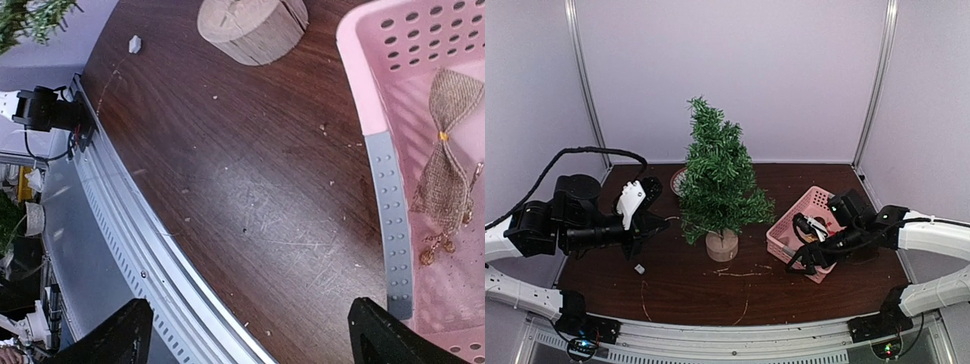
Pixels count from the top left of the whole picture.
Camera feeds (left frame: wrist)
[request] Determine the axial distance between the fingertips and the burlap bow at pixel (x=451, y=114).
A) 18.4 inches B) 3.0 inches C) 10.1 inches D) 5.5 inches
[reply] B)
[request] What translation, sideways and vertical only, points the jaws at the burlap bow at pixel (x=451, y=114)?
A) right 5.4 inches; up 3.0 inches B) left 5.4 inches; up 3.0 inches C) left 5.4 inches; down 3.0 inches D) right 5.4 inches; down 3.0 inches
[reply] A)
